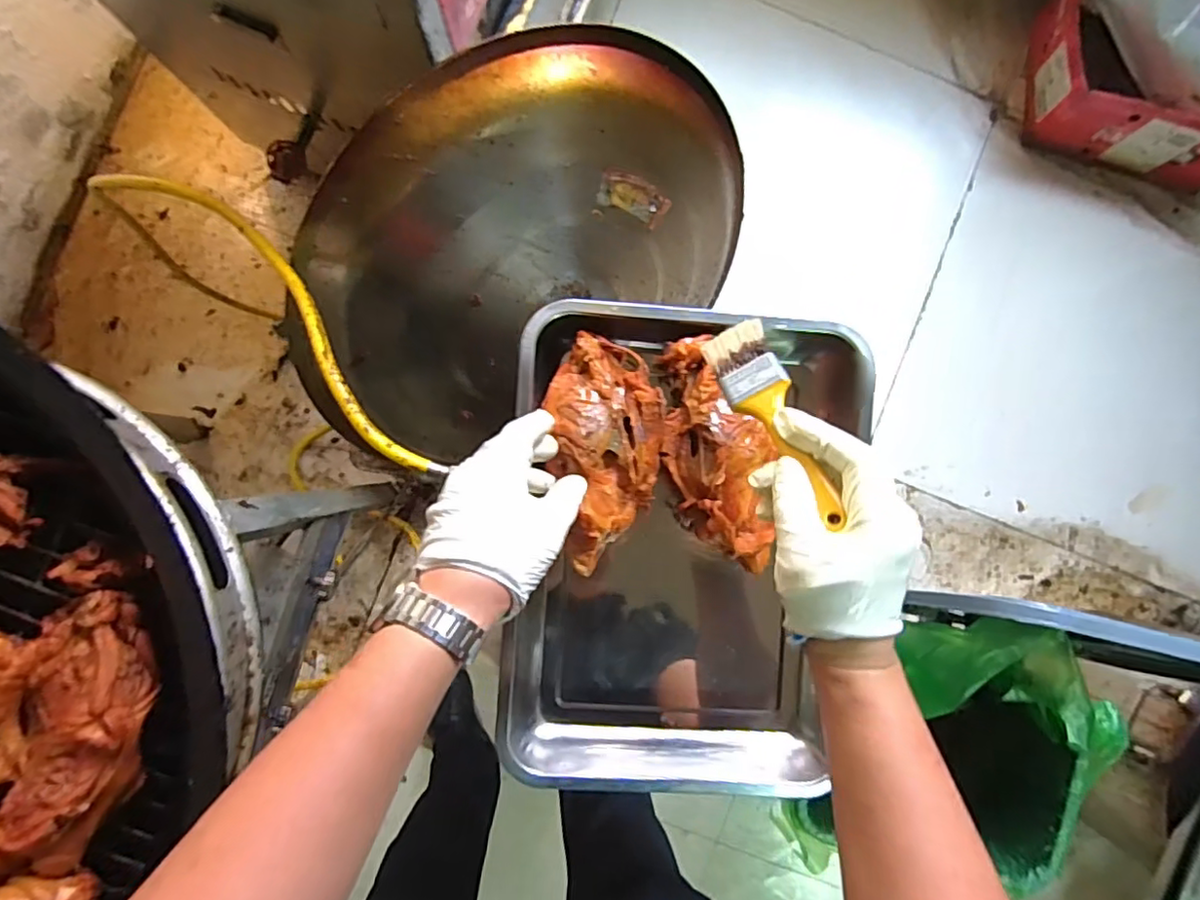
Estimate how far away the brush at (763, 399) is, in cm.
41.5
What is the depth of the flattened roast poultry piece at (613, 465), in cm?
50.2
